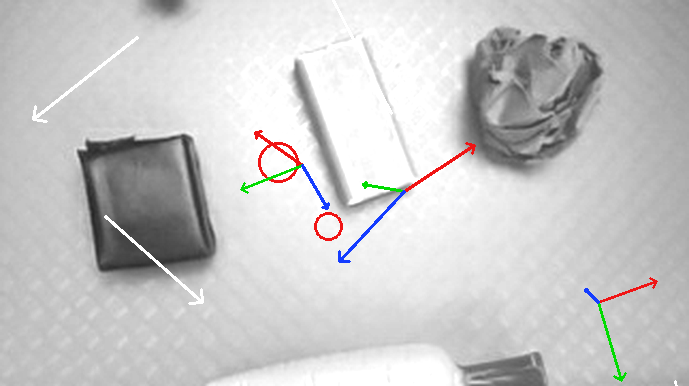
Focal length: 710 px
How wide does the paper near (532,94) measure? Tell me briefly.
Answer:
Probably around 4.6 cm.
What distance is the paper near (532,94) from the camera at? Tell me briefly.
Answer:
Approximately 27.3 cm.
